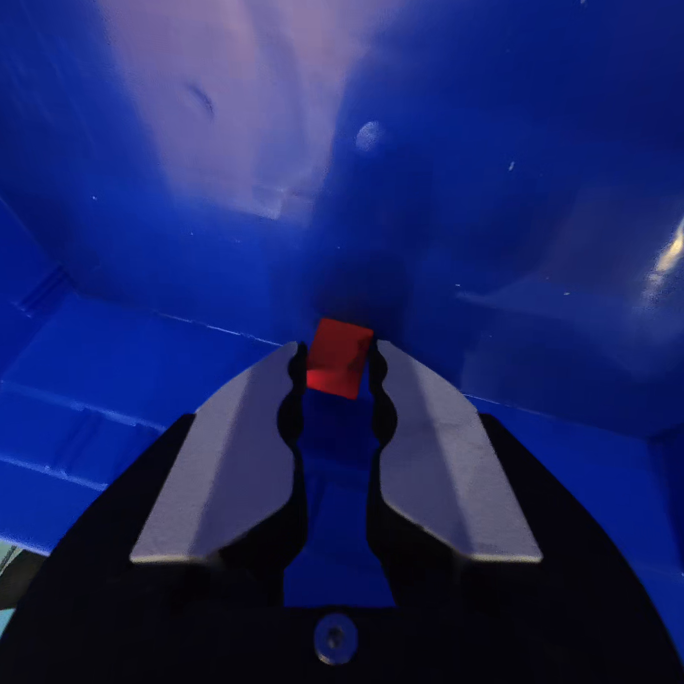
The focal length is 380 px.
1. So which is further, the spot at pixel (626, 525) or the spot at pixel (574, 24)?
the spot at pixel (626, 525)
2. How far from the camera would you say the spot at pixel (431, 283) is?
~0.12 metres
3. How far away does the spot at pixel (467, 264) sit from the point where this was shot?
~0.11 metres
